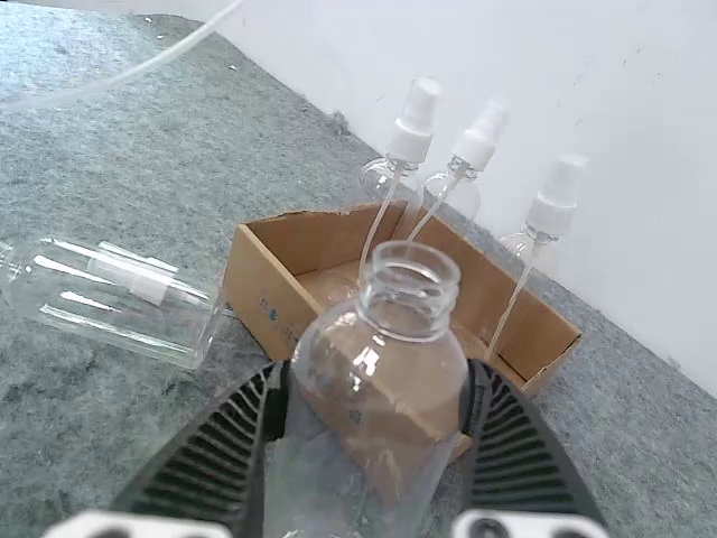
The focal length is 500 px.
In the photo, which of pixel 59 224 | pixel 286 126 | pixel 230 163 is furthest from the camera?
pixel 286 126

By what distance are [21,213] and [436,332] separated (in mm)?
286

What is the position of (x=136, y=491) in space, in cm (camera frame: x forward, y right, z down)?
(7.9, -3.6, 3.4)

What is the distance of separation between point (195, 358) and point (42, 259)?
103 mm

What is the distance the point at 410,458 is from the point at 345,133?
0.500 meters

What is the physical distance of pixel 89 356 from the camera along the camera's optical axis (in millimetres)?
239

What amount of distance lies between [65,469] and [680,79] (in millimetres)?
459

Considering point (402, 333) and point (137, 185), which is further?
point (137, 185)

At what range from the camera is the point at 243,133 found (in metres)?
0.485

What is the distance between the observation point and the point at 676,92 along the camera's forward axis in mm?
388

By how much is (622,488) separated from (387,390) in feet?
0.845

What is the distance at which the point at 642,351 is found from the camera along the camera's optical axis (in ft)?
1.428

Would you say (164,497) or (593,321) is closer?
(164,497)

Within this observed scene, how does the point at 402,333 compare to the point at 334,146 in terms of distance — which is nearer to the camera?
the point at 402,333

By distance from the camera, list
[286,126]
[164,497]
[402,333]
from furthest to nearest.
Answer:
[286,126]
[402,333]
[164,497]

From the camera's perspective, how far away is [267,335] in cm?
27.1

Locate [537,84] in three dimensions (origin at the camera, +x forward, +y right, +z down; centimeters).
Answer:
(45.0, 14.9, -16.4)

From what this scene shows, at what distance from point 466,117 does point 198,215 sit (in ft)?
0.922

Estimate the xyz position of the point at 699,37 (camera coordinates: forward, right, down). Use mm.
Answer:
(371, 243, -171)

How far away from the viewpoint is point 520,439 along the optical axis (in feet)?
0.316

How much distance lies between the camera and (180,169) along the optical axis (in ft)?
1.298

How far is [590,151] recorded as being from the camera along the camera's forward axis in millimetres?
435

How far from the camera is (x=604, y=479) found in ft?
0.984
